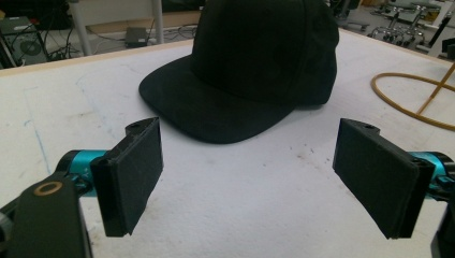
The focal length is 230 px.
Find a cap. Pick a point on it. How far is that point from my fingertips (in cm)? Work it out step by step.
Where the fingertips would meet: pixel (247, 144), depth ≈ 11.4 cm
Cap: pixel (257, 71), depth ≈ 24.7 cm
Forward = object depth - fingertip depth = 24.7 - 11.4 = 13.3 cm
Right of the fingertips ≈ 2.2 cm
Down from the fingertips ≈ -6.8 cm
Total distance = √(forward² + right² + down²) = √(13.3² + 2.2² + (-6.8)²) = 15.1 cm
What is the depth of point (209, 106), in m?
0.248
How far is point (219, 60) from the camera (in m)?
0.256
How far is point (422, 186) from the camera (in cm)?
6.6
